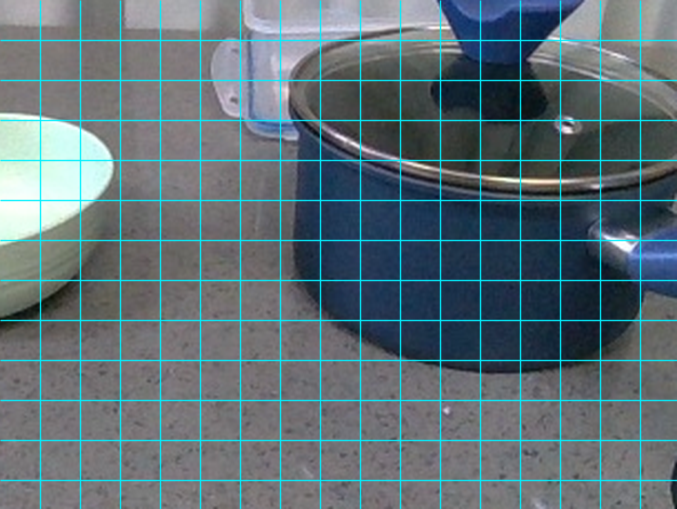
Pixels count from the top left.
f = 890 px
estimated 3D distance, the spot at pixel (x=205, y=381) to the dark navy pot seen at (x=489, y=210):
127 mm.
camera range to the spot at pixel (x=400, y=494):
304 mm.
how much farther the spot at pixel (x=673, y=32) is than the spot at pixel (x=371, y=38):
336 mm.
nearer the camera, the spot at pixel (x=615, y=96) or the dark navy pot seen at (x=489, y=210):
The dark navy pot seen at (x=489, y=210).
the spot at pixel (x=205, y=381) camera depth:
347 mm.
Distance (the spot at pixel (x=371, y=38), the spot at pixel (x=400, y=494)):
228 mm.
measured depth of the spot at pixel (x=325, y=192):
361 mm.
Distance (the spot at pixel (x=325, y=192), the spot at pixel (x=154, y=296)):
95 mm.
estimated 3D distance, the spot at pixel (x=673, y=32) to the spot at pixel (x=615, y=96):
432 mm.
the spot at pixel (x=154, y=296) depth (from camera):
394 mm.
